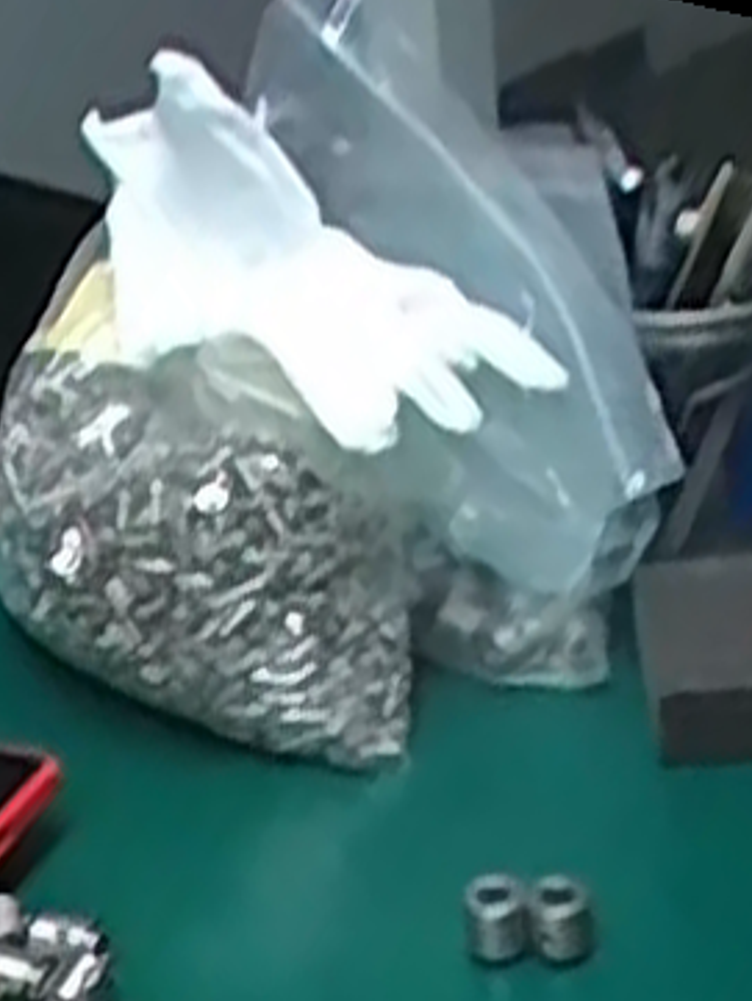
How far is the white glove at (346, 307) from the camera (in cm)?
63.5
